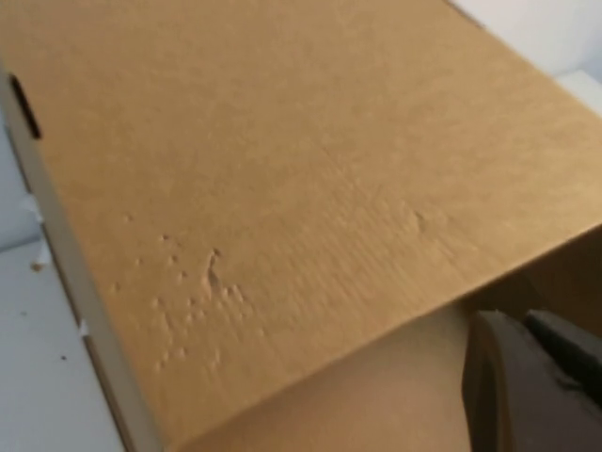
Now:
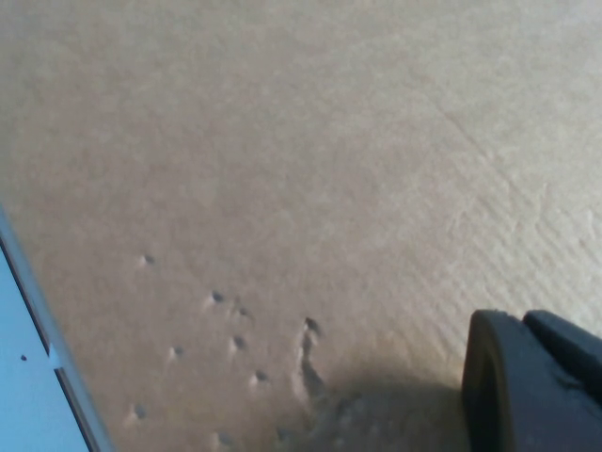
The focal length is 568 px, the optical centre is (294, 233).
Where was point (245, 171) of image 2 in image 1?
[190, 176]
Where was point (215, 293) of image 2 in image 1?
[164, 235]
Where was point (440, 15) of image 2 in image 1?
[330, 91]
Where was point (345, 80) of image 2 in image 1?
[260, 128]
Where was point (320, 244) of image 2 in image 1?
[229, 213]
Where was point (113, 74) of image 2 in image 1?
[119, 127]
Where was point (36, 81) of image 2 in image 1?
[75, 131]
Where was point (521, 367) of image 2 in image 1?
on the gripper
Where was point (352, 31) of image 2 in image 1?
[269, 101]
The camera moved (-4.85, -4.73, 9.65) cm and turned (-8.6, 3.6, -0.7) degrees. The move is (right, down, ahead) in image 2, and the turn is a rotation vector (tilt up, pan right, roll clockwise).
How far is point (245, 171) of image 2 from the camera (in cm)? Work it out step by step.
Same point in image 1: (190, 176)
Lens distortion: small
Without the rotation = (190, 176) rotated by (8.6, -3.6, 0.7) degrees = (150, 85)
Parallax in x = 150 - 245 = -95 px
Pixels from centre = 150 - 294 = -144 px
Depth = (focal length × move right - pixels from centre × move ahead) / parallax = (568 × (-4.85) - (-144) × 9.65) / (-95) = (-2754.8 - (-1389.6)) / (-95) = -1365.2 / (-95) = 14.4 cm
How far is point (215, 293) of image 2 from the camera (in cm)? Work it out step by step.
Same point in image 1: (164, 235)
Lens distortion: small
Without the rotation = (164, 235) rotated by (8.6, -3.6, 0.7) degrees = (125, 147)
Parallax in y = 147 - 293 = -146 px
Pixels from centre = 147 - 233 = -86 px
Depth = (focal length × move down - pixels from centre × move ahead) / parallax = (568 × (-4.73) - (-86) × 9.65) / (-146) = (-2686.64 - (-829.9)) / (-146) = -1856.74 / (-146) = 12.7 cm
